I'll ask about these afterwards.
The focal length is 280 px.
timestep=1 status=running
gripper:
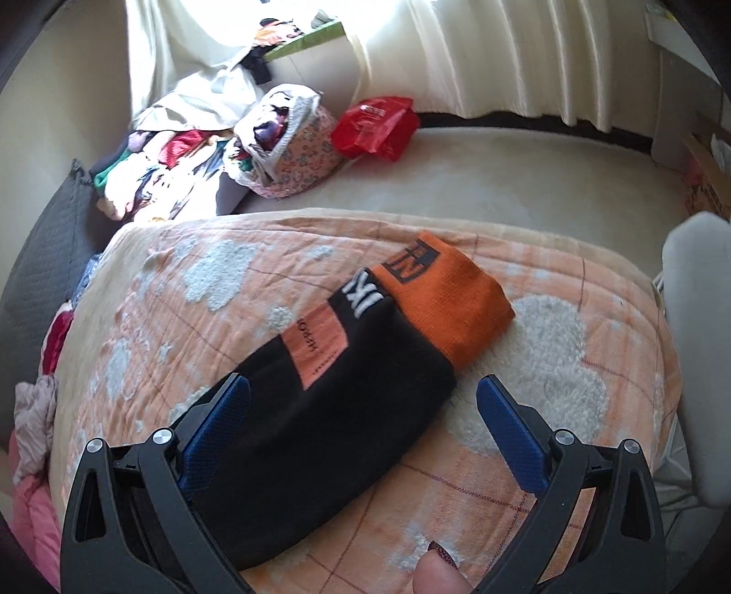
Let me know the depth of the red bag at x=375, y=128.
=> The depth is 1018mm.
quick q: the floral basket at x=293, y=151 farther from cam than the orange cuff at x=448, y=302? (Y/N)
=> Y.
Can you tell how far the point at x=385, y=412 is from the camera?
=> I'd say 123mm.
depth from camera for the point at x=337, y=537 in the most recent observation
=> About 103mm.
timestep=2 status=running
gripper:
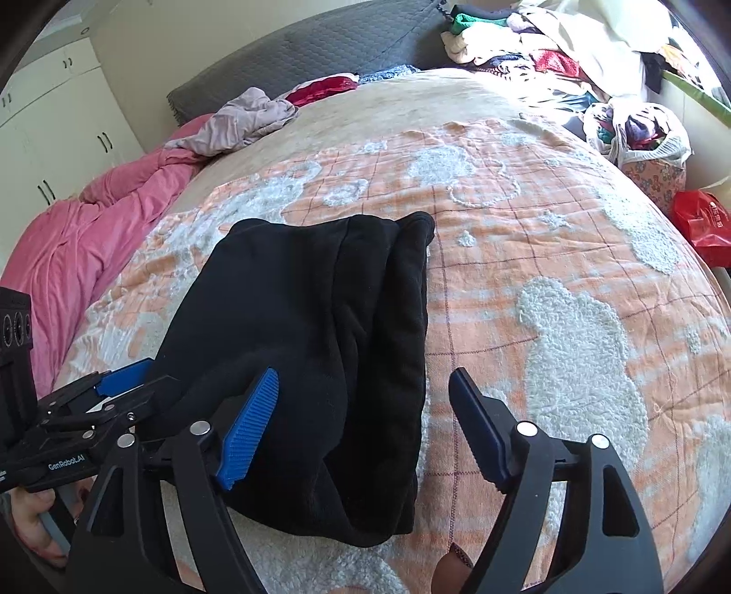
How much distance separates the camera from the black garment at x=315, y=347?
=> Its depth is about 142mm.
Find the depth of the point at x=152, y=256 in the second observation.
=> Depth: 439mm.
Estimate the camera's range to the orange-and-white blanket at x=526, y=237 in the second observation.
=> 210mm.
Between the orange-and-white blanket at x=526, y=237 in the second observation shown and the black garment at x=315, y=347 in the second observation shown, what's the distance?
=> About 196mm.
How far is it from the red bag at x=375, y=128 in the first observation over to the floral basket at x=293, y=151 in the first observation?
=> It's about 364mm.
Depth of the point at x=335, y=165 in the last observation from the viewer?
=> That's 436mm.
